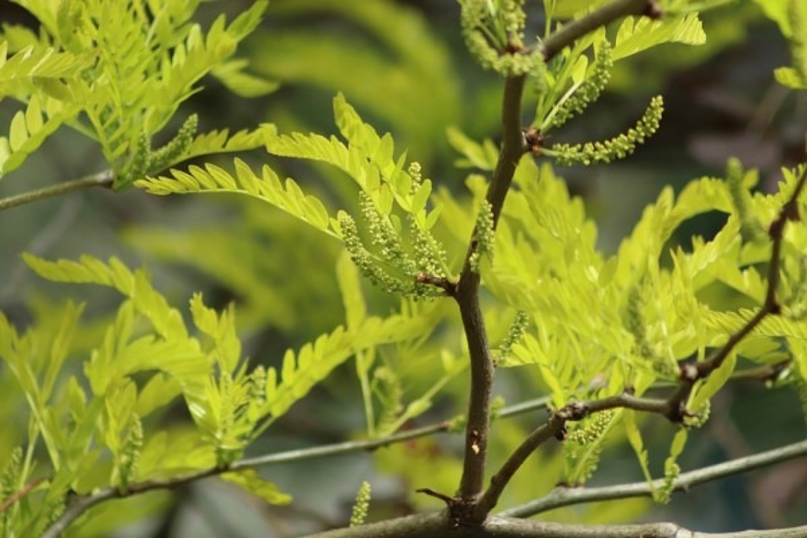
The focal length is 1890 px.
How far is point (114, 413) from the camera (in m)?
0.986
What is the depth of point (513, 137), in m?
0.764
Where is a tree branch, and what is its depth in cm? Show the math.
Pixel: (471, 301)
Edges: (463, 503), (511, 80)
Apparent size = sqrt((511 - 463)^2 + (503 - 80)^2) = 426 px
Real size ≈ 18.4 cm
Distance from the camera = focal length * real size / apparent size = 1890 * 18.4 / 426 = 81.6 cm
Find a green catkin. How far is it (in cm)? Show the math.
Pixel: (612, 144)
Edges: (560, 164), (661, 119)
Apparent size = sqrt((661 - 560)^2 + (164 - 119)^2) = 111 px
Real size ≈ 4.6 cm
Distance from the camera = focal length * real size / apparent size = 1890 * 4.6 / 111 = 78.3 cm
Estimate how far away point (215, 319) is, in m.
0.979
